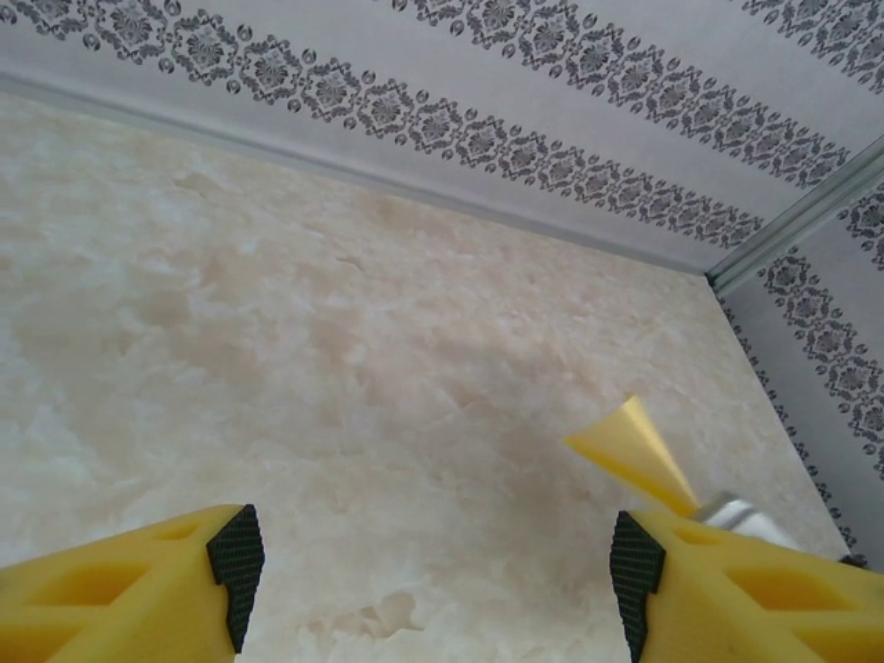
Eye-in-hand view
Along the approach axis only, how far from the fingertips to the paper at pixel (629,448)?
221 mm
Left or right: which way must the jaws travel to line up with the paper at pixel (629,448)?
Right
